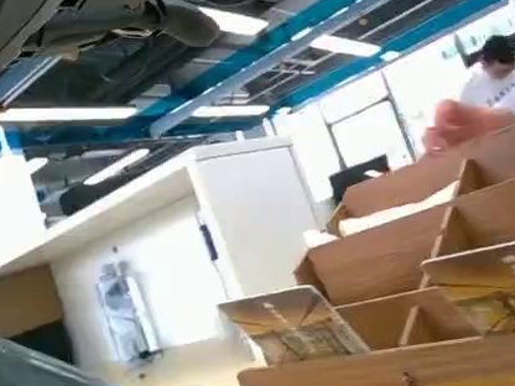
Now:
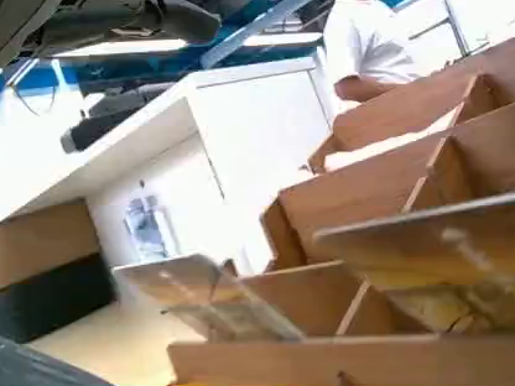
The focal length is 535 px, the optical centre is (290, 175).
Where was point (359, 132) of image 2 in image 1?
[367, 203]
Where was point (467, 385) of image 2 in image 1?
[503, 367]
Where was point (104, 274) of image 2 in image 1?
[66, 340]
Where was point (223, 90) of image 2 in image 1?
[221, 163]
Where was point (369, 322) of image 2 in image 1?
[420, 334]
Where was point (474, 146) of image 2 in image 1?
[473, 213]
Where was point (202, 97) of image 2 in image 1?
[202, 168]
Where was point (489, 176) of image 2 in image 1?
[485, 235]
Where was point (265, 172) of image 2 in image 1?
[254, 237]
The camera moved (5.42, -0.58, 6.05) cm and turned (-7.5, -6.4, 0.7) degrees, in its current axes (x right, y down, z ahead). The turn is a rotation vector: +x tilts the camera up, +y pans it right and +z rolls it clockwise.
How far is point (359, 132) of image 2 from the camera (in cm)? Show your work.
Match in image 1: (367, 203)
Lens distortion: small
Without the rotation = (367, 203) rotated by (7.5, 6.4, -0.7) degrees = (429, 131)
Shift in x = 429 − 359 = 70 px
Pixels from centre = 429 − 290 = 139 px
Depth = (focal length × move right − pixels from centre × move ahead) ÷ shift = (535 × 5.42 − 139 × 6.05) ÷ 70 = (2899.7 − 840.95) ÷ 70 = 2058.75 ÷ 70 = 29.4 cm
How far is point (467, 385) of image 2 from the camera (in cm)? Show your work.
Match in image 1: (503, 367)
Lens distortion: small
Without the rotation = (503, 367) rotated by (7.5, 6.4, -0.7) degrees = (568, 296)
Shift in x = 568 − 467 = 101 px
Pixels from centre = 568 − 290 = 278 px
Depth = (focal length × move right − pixels from centre × move ahead) ÷ shift = (535 × 5.42 − 278 × 6.05) ÷ 101 = (2899.7 − 1681.9) ÷ 101 = 1217.8 ÷ 101 = 12.1 cm
